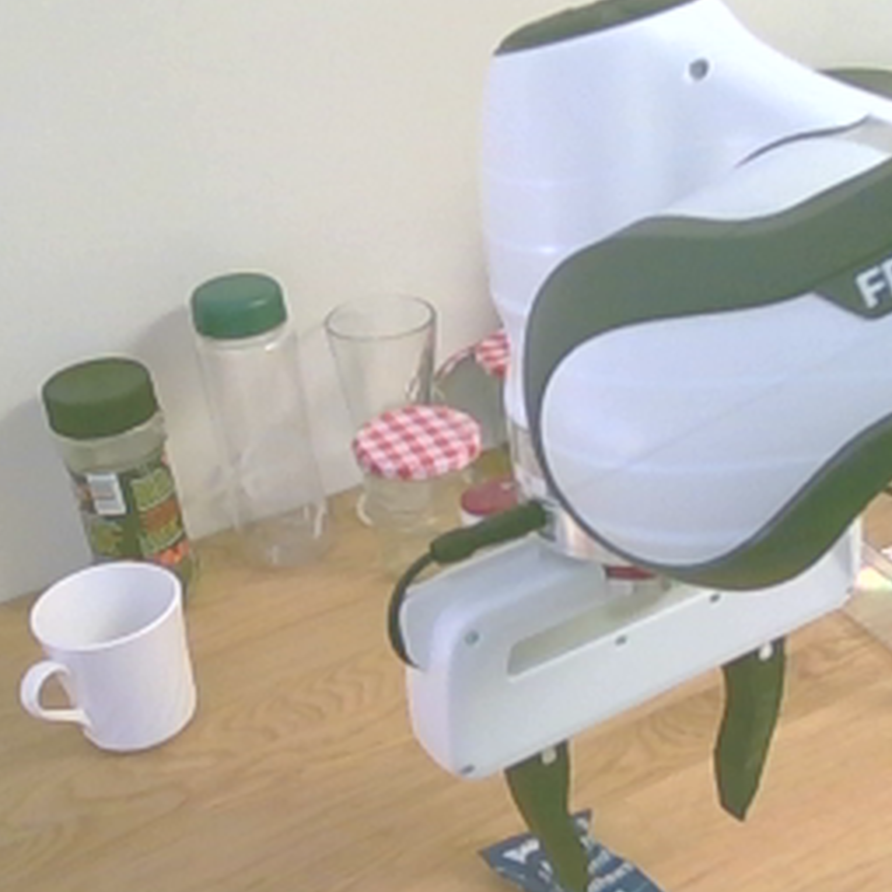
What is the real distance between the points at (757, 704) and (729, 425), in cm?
28.8
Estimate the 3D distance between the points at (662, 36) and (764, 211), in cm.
9.0
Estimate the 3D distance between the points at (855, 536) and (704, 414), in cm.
25.6
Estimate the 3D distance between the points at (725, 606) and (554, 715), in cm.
8.4
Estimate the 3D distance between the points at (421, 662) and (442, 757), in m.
0.04
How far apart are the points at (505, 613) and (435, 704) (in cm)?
4.3
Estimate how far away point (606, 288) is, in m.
0.34
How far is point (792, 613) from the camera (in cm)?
57.2
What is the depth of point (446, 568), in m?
0.48
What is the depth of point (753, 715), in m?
0.60
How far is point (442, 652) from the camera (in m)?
0.49
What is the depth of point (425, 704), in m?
0.51
